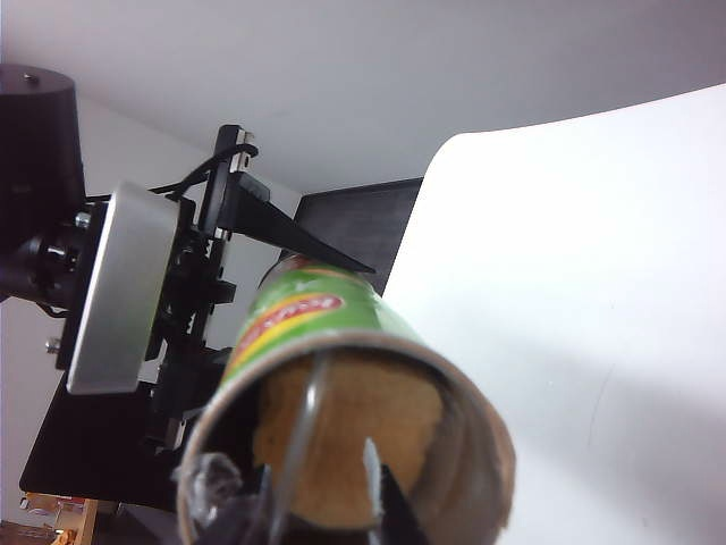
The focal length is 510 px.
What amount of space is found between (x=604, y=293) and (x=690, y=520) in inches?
5.79

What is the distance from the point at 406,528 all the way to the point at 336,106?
57.36 inches

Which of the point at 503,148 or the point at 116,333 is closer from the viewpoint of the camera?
the point at 116,333

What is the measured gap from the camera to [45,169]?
22.1cm

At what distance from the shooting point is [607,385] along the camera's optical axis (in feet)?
1.08

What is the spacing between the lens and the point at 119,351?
0.19 metres

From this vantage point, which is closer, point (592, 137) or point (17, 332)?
point (592, 137)

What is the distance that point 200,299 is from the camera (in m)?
0.26

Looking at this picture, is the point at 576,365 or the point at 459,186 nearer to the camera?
the point at 576,365

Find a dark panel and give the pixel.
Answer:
(353, 217)

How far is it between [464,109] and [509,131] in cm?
76.9

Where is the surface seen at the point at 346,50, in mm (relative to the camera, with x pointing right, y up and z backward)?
(-51, 487, -1145)

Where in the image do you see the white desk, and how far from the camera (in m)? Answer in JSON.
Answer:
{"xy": [567, 285], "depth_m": 0.388}

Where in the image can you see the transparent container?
(309, 421)

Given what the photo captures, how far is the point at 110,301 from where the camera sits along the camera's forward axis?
0.19m

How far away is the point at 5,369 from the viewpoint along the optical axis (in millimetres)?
2384

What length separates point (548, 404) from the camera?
0.36 meters

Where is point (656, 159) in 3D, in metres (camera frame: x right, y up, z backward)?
(0.198, 0.077, -0.358)

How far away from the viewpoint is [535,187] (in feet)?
1.51

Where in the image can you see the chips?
[353,421]

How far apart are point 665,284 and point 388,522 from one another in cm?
30.0
